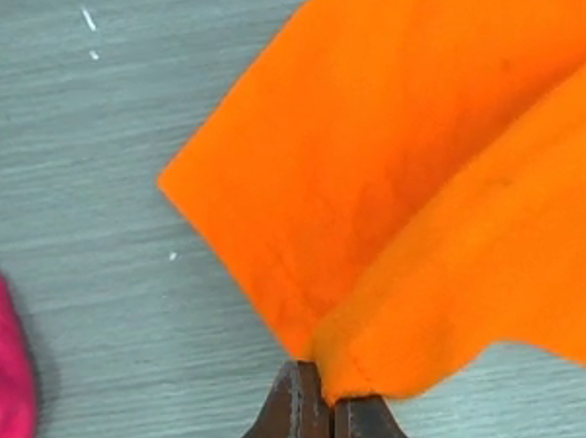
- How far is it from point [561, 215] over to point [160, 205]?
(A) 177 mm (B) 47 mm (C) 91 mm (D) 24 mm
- A
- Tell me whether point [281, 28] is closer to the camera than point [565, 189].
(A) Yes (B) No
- B
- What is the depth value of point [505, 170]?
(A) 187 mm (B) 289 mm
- B
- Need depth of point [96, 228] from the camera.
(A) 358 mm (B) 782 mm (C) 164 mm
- A
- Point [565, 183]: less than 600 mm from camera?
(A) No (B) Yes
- B
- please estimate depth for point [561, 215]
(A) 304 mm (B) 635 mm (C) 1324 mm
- A
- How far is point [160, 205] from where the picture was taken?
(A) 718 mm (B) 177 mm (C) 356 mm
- C
